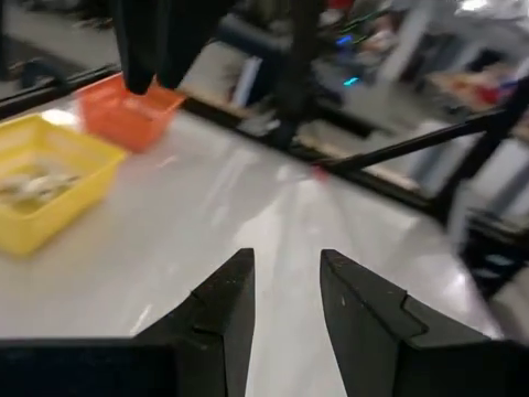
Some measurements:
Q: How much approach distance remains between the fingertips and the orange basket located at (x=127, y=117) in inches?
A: 15.5in
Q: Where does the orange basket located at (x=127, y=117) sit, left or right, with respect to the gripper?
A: left
